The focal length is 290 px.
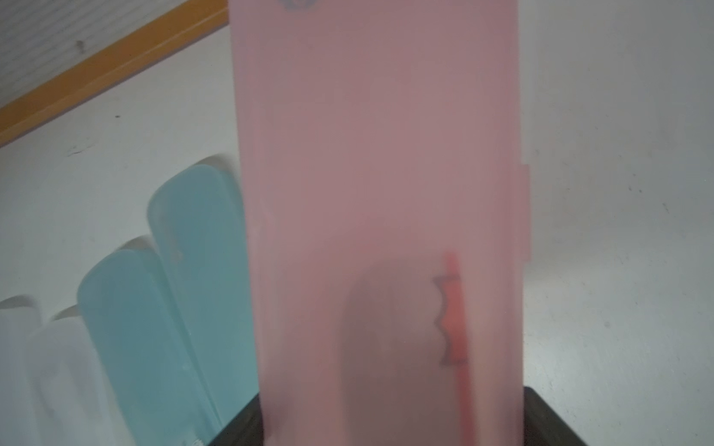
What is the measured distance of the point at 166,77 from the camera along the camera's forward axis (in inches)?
10.03

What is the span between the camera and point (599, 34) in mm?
180

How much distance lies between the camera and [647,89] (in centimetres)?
17.3

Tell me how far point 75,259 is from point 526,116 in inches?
15.34

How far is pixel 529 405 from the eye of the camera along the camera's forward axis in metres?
0.076

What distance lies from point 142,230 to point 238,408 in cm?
16.2

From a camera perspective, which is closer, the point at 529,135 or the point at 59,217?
the point at 529,135

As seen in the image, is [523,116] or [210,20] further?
[210,20]

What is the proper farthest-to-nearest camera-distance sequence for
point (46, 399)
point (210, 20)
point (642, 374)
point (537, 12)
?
point (46, 399) → point (210, 20) → point (537, 12) → point (642, 374)

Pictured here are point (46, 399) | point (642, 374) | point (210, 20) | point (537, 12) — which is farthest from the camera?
point (46, 399)

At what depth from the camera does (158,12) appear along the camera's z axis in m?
0.246

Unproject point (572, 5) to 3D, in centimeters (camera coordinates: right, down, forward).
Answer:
(14.0, -13.1, 18.4)

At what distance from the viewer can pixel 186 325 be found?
0.748ft

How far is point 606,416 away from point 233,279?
0.263 m

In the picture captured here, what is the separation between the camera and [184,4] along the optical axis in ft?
0.726

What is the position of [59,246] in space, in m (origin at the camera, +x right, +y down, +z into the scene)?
(-0.275, 0.020, 0.277)

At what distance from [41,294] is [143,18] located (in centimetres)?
25.2

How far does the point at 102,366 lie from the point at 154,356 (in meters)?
0.069

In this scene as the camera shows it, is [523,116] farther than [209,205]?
No

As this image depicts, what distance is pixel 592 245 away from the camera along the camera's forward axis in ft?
0.580

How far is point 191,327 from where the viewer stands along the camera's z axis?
225 millimetres

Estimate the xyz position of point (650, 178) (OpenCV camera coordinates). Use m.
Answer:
(0.181, -0.026, 0.171)

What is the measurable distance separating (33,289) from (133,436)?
0.535 ft
